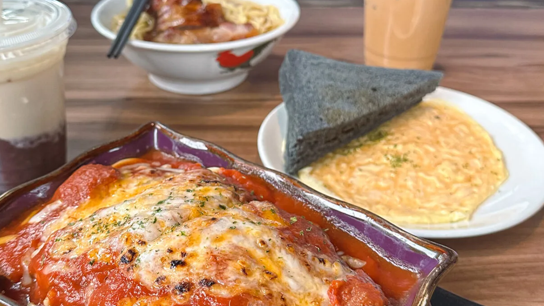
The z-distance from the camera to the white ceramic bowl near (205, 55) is 62 cm.
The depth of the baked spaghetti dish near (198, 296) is 35 cm.
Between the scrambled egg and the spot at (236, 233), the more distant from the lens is the scrambled egg.
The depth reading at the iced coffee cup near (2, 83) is 50 cm.
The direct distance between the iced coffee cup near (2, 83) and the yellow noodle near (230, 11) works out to 27 cm.
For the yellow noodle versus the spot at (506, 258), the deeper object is the yellow noodle.
